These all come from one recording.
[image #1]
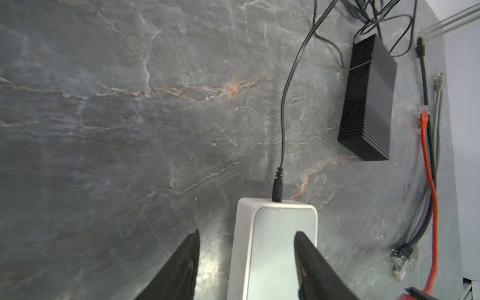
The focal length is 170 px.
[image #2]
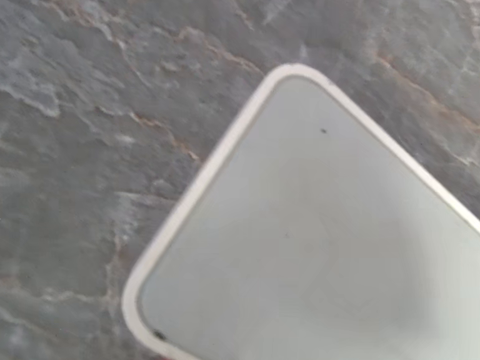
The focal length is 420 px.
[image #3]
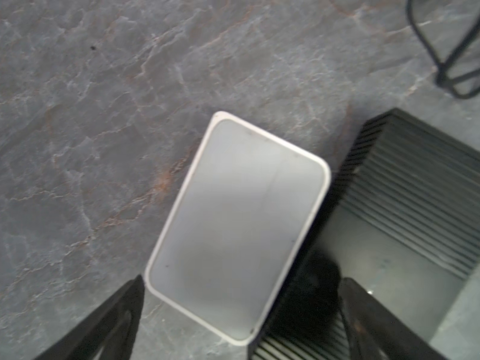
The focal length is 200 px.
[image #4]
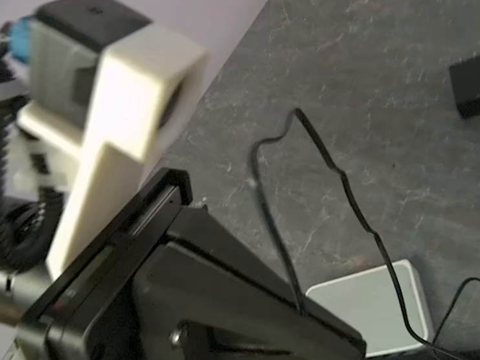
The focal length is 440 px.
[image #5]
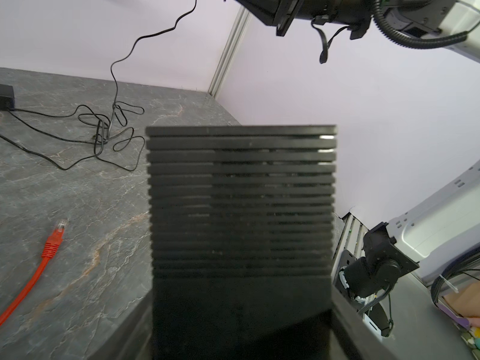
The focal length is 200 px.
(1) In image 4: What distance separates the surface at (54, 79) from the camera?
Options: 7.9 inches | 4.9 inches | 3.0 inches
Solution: 4.9 inches
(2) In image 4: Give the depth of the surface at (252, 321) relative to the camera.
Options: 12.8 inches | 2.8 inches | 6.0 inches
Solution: 6.0 inches
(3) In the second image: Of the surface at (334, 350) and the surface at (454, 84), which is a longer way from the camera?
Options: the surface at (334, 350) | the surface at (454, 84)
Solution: the surface at (454, 84)
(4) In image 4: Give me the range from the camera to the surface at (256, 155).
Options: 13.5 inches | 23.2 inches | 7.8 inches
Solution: 23.2 inches
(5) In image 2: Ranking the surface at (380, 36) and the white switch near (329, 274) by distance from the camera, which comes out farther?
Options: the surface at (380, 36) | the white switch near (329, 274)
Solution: the surface at (380, 36)
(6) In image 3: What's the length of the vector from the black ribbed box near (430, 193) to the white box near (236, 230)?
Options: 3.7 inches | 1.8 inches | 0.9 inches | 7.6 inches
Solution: 3.7 inches
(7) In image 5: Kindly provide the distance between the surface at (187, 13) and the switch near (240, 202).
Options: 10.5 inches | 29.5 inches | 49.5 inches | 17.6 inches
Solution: 29.5 inches
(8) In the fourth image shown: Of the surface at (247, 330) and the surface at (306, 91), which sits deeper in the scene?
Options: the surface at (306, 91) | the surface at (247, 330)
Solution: the surface at (306, 91)
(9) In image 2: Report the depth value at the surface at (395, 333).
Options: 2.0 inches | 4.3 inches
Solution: 4.3 inches
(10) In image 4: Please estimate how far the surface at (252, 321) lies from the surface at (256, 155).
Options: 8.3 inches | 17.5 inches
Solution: 17.5 inches
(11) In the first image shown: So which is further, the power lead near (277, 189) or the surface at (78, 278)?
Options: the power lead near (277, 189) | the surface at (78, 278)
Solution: the power lead near (277, 189)
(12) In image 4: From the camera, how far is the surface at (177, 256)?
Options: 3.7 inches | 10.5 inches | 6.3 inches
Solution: 6.3 inches
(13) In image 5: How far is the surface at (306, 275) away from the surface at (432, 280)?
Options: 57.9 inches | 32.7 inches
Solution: 32.7 inches
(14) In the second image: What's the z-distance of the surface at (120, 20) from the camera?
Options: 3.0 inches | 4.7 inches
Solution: 4.7 inches
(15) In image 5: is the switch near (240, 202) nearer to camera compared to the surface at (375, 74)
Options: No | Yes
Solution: Yes
